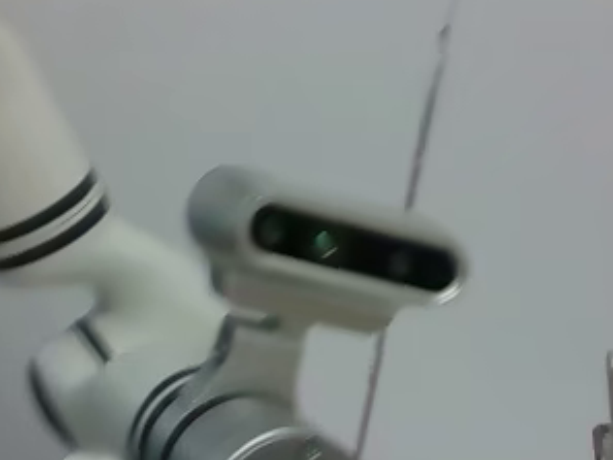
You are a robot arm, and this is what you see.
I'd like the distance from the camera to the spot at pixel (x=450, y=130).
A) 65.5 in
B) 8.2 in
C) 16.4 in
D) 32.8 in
D) 32.8 in
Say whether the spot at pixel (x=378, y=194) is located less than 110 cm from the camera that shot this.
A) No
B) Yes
B) Yes
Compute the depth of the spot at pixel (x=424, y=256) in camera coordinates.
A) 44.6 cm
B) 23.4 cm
A) 44.6 cm
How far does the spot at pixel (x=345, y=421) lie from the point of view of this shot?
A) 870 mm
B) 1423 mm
A) 870 mm
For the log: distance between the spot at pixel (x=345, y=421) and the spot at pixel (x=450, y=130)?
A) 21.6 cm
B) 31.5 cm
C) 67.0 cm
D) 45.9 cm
A) 21.6 cm
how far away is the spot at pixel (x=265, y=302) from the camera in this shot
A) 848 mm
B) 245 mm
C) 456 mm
C) 456 mm
